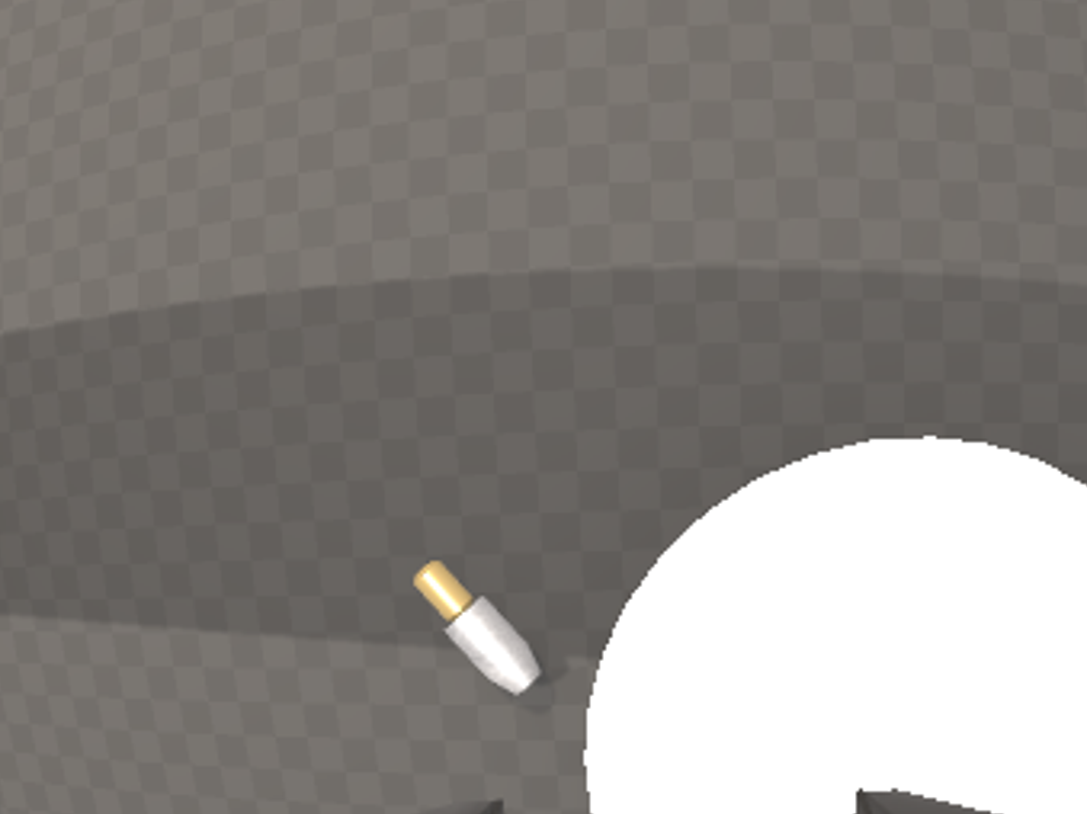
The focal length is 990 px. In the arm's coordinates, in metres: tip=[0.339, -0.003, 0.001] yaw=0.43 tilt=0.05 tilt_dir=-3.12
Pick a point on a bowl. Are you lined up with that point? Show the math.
Bowl: pixel (870, 681)
Spot straight below the gripper: (692, 613)
Error right in the image ~ 0.042 m
Error up in the image ~ -0.021 m
Image right, in the arm's axes = (cos(yaw), sin(yaw)) = (cos(0.43), sin(0.43)) = (0.909, 0.417)
Image up, in the arm's axes = (-sin(yaw), cos(yaw)) = (-0.417, 0.909)
Move = error right * image right + error up * image up = 0.042 * (0.909, 0.417) + (-0.021) * (-0.417, 0.909) = (0.047, -0.002) m
Goal = tip + move = (0.339, -0.003) + (0.047, -0.002) = (0.386, -0.005) m
Length of the move = sqrt(0.047**2 + (-0.002)**2) = 0.047 m
Lined up (within 0.02 m)? 0.047 >= 0.02, so no
